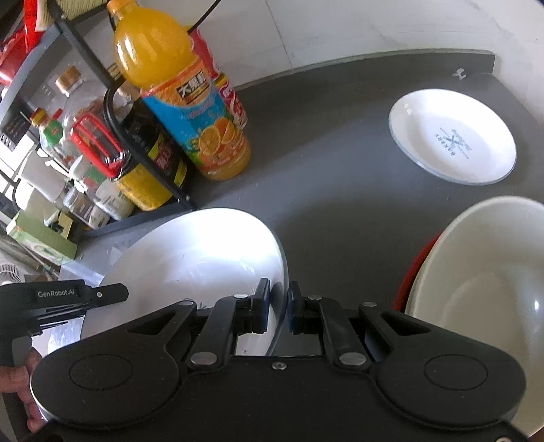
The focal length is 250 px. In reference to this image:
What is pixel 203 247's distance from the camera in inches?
7.86

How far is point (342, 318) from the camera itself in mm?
78

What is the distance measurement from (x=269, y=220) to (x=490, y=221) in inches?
9.21

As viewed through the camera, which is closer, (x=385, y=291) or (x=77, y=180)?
(x=385, y=291)

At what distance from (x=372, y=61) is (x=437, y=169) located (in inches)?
9.65

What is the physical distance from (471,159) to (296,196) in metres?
0.234

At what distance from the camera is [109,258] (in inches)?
14.58

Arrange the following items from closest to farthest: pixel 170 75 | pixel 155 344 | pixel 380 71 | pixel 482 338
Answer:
1. pixel 155 344
2. pixel 482 338
3. pixel 170 75
4. pixel 380 71

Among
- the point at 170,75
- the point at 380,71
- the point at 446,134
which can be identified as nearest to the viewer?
the point at 170,75

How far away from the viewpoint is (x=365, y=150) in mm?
307

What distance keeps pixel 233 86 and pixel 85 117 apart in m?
0.268

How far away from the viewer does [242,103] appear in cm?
41.8

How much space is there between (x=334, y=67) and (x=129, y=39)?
1.050 ft

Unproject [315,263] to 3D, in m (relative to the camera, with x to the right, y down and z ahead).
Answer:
(0.037, 0.041, 0.257)

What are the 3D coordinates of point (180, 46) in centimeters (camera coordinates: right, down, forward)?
(-10.2, -18.2, 19.8)

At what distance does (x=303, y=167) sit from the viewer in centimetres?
32.5

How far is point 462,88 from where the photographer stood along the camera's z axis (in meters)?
0.311

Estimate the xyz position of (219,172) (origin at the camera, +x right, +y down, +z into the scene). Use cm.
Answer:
(-8.3, -7.0, 33.9)

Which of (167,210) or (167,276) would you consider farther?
(167,210)

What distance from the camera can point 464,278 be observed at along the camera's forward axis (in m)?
0.141

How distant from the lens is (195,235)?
0.658 feet

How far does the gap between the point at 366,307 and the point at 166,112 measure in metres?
0.272

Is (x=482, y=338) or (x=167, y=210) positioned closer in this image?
(x=482, y=338)
